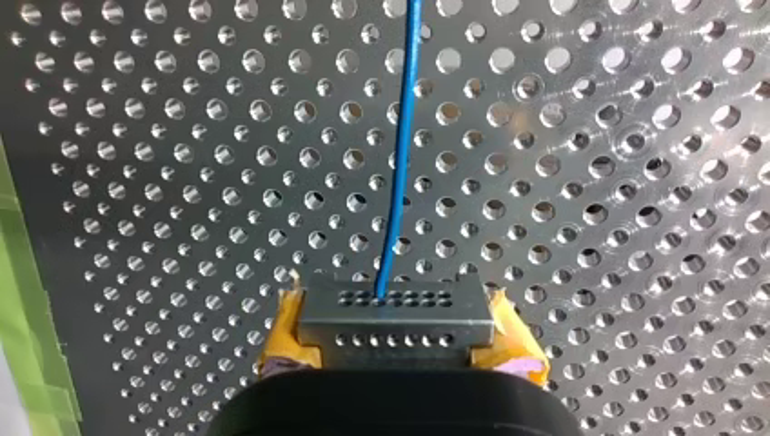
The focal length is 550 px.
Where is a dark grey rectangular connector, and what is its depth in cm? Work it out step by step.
Position in the image: (414, 329)
Opposite edges: (300, 321), (493, 323)
Size in pixels = √((493 − 300)² + (323 − 321)²) = 193 px
Real size ≈ 4.0 cm
Depth = focal length × real size / size in pixels = 550 × 4.0 / 193 = 11.4 cm
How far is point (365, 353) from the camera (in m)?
0.116
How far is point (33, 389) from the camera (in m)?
0.346
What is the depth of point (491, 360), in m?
0.112
